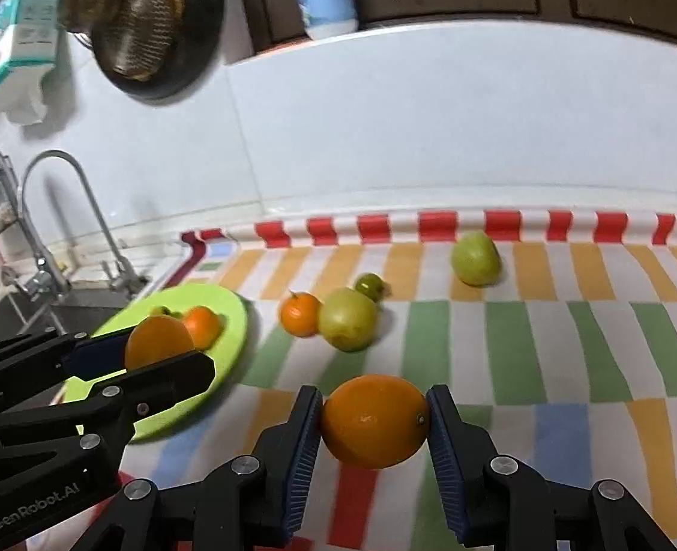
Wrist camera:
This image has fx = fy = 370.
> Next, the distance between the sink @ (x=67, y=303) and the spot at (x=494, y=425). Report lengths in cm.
73.2 cm
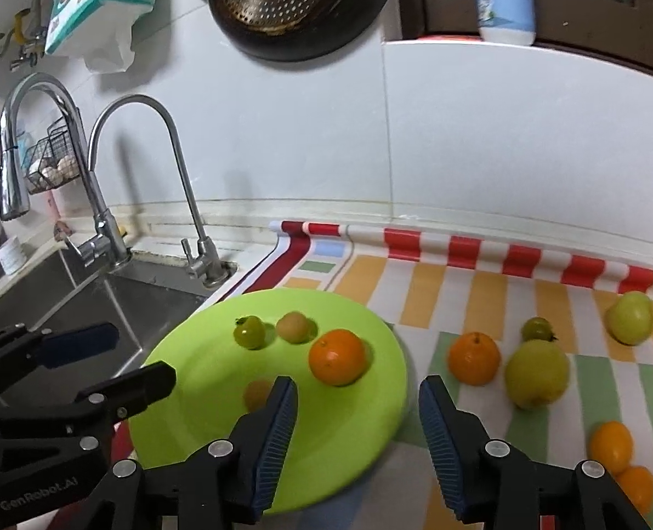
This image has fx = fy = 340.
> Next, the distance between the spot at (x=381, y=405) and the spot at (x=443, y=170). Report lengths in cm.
24.9 cm
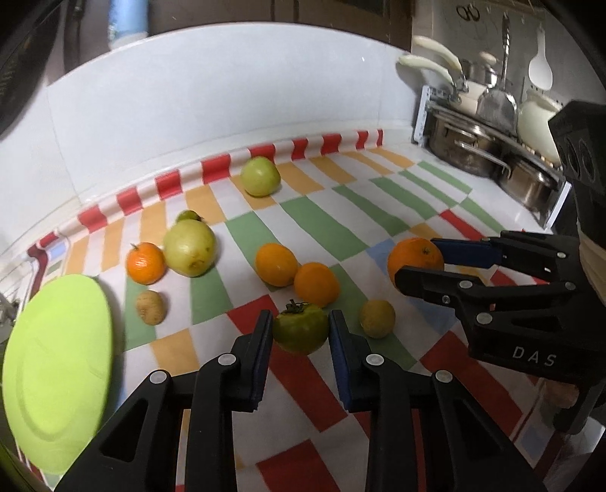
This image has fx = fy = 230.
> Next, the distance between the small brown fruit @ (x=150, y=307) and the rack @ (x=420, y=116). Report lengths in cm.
62.6 cm
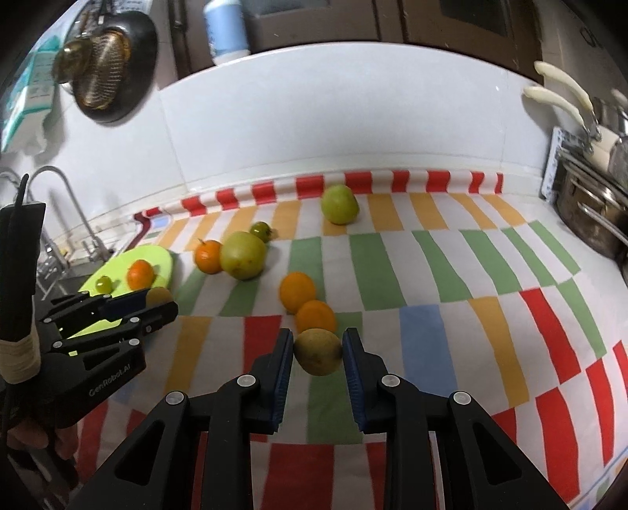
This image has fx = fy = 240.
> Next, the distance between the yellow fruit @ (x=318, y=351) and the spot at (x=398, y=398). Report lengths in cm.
5.7 cm
